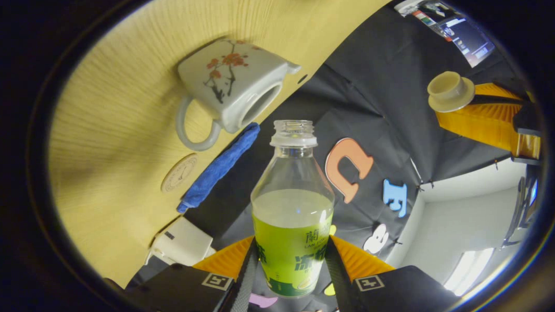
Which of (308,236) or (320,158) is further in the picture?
(320,158)

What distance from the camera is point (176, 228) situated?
16.24 inches

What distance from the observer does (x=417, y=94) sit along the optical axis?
615mm

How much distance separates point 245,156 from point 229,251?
54.7 centimetres

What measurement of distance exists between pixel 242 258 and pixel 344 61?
33.18 inches

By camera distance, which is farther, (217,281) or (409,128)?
(409,128)

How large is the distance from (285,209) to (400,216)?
1.337m

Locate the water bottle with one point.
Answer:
(292,217)

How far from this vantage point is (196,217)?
561 mm

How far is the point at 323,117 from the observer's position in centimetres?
77.2

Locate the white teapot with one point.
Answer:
(231, 89)

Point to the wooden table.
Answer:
[117, 102]

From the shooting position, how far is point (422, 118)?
0.665m

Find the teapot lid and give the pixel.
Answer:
(449, 92)

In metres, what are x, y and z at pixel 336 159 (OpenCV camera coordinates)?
(0.280, 0.018, 0.764)

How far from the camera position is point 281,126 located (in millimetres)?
108

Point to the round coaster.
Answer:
[179, 173]

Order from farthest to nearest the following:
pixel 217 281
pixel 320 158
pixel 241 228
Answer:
pixel 320 158 → pixel 241 228 → pixel 217 281

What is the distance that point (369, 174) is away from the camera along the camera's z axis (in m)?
0.836

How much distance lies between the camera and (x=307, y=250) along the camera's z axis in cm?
9.5

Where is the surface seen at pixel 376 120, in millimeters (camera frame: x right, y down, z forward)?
(613, -264, 898)

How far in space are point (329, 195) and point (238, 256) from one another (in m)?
0.082
